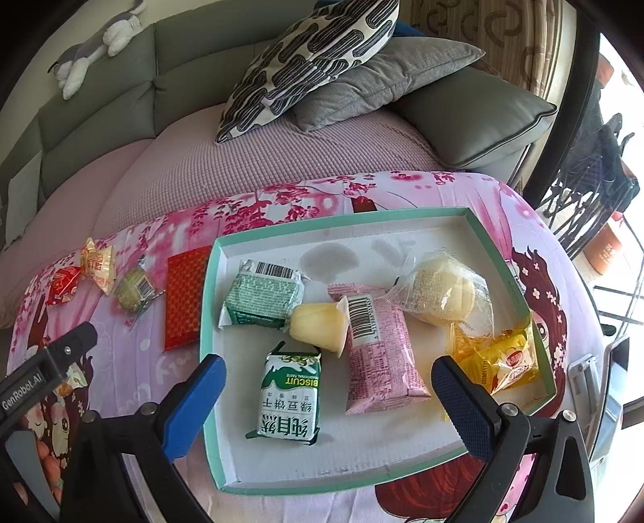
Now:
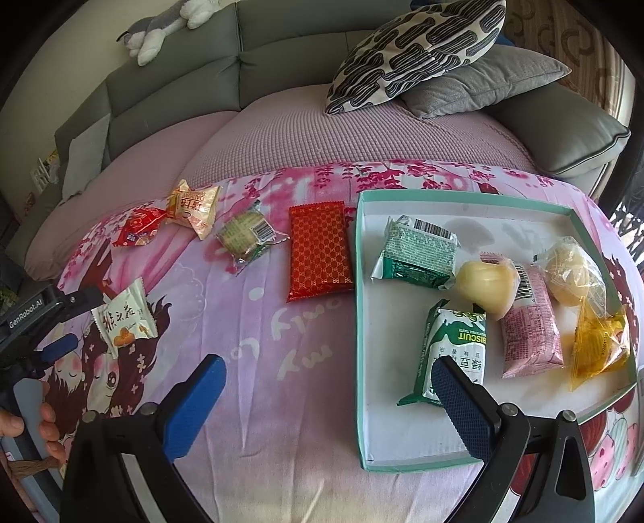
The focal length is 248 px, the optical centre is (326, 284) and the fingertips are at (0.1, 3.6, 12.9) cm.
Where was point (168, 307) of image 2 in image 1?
[91, 359]
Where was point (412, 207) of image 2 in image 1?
[268, 244]
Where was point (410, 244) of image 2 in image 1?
[248, 292]
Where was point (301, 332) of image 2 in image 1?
[176, 377]
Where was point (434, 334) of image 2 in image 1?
[263, 380]
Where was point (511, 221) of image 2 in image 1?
[387, 235]
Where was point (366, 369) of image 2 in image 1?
[222, 407]
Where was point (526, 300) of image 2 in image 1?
[367, 337]
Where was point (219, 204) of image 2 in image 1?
[119, 259]
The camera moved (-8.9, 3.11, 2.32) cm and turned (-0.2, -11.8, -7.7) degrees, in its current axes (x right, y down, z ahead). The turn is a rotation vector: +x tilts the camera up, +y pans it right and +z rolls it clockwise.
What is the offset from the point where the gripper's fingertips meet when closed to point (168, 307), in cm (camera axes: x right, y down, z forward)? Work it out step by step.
Match in image 1: (91, 359)
Lens distortion: too large to triangulate
Estimated depth ≈ 22.2 cm
Right of the camera ≈ -16.6 cm
Down from the camera ≈ 2.4 cm
Offset = (right, down, depth) − fingertips = (-16.6, 2.4, 22.2) − (0.1, 3.6, 12.9) = (-16.7, -1.2, 9.3) cm
If I closed now, would that point be between the fingertips? no
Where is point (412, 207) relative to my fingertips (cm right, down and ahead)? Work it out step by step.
Match in image 1: (268, 244)
Lens distortion: too large to triangulate
Estimated depth ≈ 23.4 cm
Right of the camera ≈ 8.8 cm
Down from the camera ≈ -7.8 cm
Offset = (right, down, depth) − fingertips = (8.8, -7.8, 23.4) − (0.1, 3.6, 12.9) = (8.7, -11.4, 10.5) cm
If I closed now, would that point be between the fingertips? no
